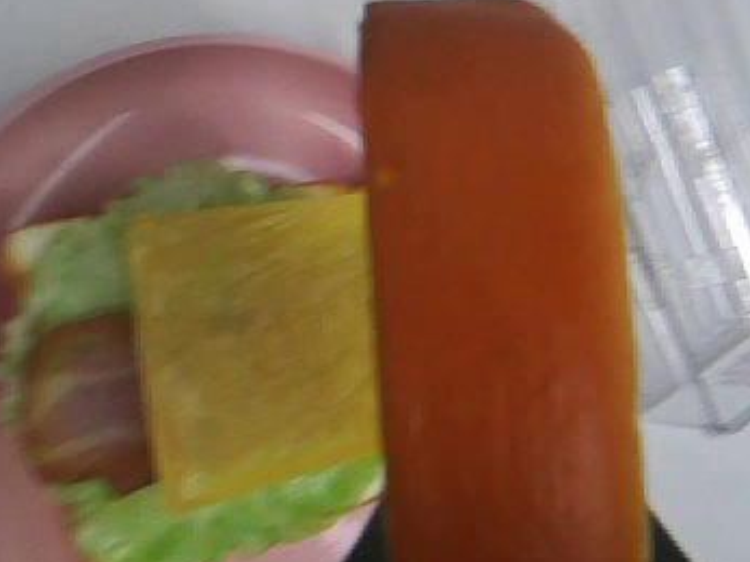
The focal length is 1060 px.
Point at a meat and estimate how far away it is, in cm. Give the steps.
Pixel: (85, 409)
Endpoints: (70, 324), (90, 476)
Apparent span = sqrt((90 - 70)^2 + (476 - 324)^2) = 153 px
Real span ≈ 4.0 cm
Depth = focal length * real span / apparent span = 1060 * 4.0 / 153 = 27.7 cm
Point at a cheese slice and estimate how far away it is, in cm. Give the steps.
Pixel: (253, 295)
Endpoints: (244, 208), (273, 483)
Apparent span = sqrt((273 - 244)^2 + (483 - 208)^2) = 277 px
Real span ≈ 7.8 cm
Depth = focal length * real span / apparent span = 1060 * 7.8 / 277 = 29.8 cm
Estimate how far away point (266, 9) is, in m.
0.362
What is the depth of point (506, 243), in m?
0.073
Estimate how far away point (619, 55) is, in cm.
44.7
